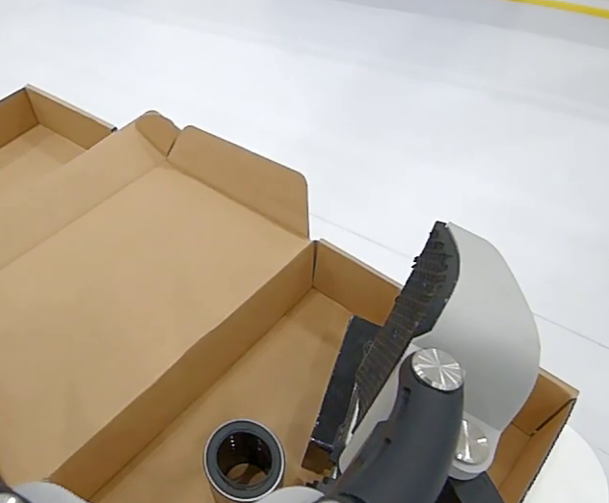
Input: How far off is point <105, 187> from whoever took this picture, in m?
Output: The depth is 0.465 meters.
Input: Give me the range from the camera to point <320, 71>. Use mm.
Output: It's about 1951 millimeters away.
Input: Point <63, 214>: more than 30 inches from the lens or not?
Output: No
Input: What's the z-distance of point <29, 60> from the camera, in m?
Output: Roughly 2.121 meters.
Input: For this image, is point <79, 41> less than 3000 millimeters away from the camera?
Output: Yes
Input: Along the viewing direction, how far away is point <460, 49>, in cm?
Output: 203.3 centimeters.
